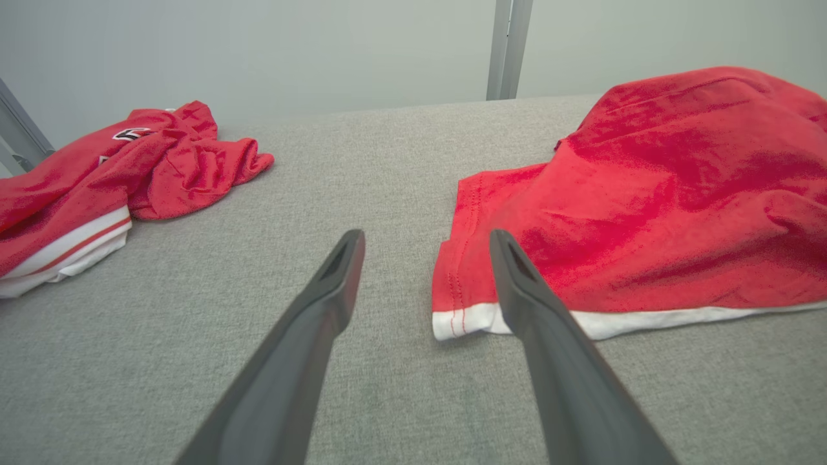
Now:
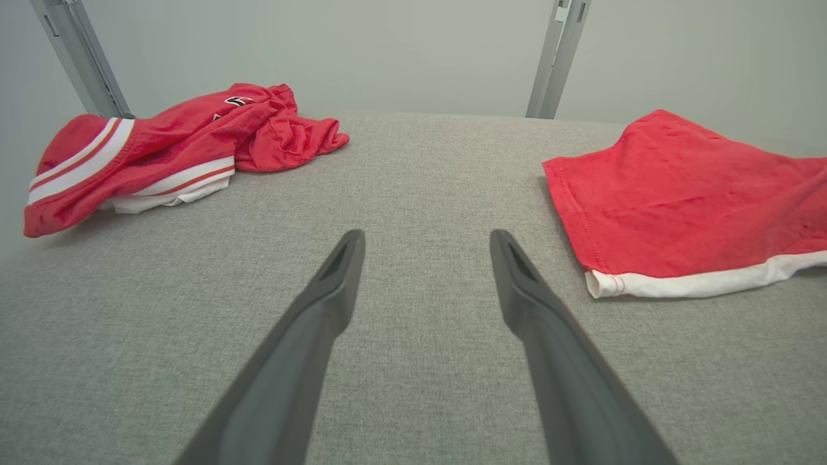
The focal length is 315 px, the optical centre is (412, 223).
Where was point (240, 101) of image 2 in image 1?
[133, 134]
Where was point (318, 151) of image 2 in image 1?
[234, 181]
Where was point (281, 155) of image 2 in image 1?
[185, 195]
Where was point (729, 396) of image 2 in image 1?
[747, 445]
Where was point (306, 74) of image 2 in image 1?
[241, 80]
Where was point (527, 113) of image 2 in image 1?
[487, 94]
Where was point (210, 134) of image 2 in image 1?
[89, 186]
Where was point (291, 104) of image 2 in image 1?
[208, 124]
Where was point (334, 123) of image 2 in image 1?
[251, 143]
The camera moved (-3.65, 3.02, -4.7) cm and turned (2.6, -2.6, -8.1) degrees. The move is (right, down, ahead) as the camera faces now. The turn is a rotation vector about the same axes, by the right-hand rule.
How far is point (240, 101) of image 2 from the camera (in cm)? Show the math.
Same point in image 1: (133, 134)
Lens distortion: too large to triangulate
Depth: about 32.0 cm
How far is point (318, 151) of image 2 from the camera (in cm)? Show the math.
Same point in image 1: (234, 181)
Lens distortion: small
Without the rotation = (234, 181) rotated by (-2.6, 2.6, 8.1) degrees = (260, 173)
Disparity in x = 260 - 318 = -58 px
Pixels from centre = 260 - 412 = -152 px
Depth = (focal length * move right - pixels from centre * move ahead) / disparity = (315 * (-3.65) - (-152) * (-4.7)) / (-58) = (-1149.75 - 714.4) / (-58) = -1864.15 / (-58) = 32.1 cm
